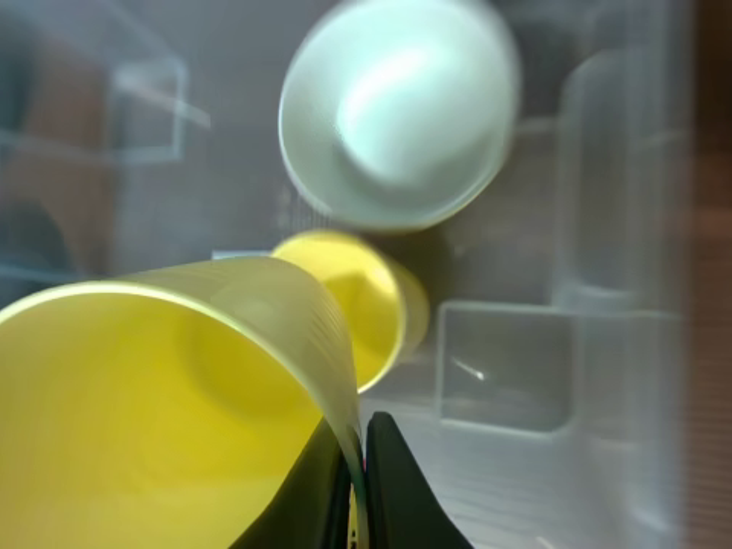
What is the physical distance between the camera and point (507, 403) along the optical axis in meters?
0.278

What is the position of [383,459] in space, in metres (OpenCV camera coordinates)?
(0.003, 0.028, 0.075)

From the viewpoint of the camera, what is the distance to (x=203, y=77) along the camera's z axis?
1.185 ft

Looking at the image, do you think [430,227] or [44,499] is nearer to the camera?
[44,499]

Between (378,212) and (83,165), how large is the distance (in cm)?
25.2

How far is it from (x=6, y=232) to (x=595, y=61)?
1.243ft

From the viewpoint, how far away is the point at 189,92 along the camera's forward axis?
0.365m

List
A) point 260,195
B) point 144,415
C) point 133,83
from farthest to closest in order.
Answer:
point 133,83 > point 260,195 > point 144,415

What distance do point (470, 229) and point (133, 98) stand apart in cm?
28.8

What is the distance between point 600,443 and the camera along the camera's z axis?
10.29 inches

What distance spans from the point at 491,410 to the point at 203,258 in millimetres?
221

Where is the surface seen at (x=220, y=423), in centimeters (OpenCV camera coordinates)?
(-4.6, 4.7, 15.6)

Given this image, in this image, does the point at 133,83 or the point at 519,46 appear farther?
the point at 133,83

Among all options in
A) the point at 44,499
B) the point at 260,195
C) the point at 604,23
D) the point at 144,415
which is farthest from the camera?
the point at 260,195

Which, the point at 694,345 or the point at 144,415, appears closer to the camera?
the point at 144,415

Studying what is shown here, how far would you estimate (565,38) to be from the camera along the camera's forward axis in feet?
0.916

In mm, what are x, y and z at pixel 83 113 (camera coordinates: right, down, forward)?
(-215, -122, 367)

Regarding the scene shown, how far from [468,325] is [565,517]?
11.2 centimetres

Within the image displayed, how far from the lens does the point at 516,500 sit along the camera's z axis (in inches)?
10.75

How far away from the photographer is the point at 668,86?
0.262 meters

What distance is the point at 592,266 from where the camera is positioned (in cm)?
26.8

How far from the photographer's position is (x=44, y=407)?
0.113 m
